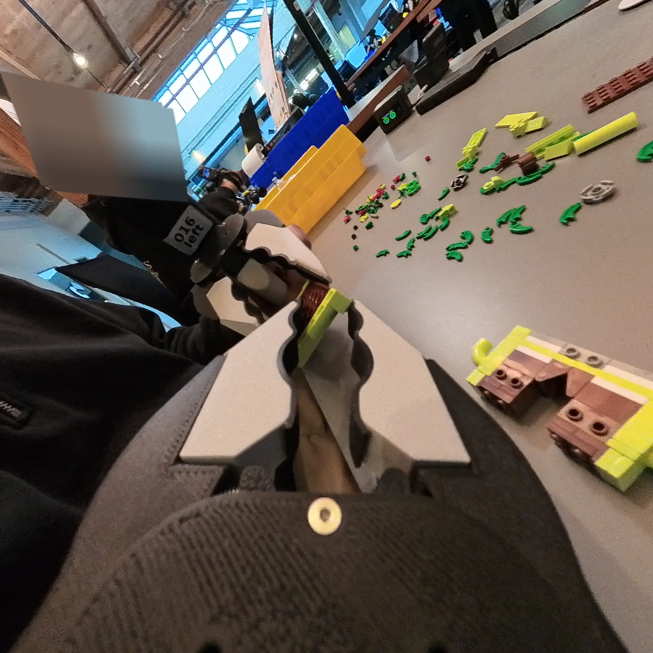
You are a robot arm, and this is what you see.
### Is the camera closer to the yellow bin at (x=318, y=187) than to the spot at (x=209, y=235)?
no

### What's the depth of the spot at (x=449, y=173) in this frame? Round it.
34cm

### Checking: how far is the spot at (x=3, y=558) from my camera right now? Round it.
13cm

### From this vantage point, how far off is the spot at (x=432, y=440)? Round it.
7cm

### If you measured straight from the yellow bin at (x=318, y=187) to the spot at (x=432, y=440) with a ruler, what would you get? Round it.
61cm

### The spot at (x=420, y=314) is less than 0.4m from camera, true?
yes

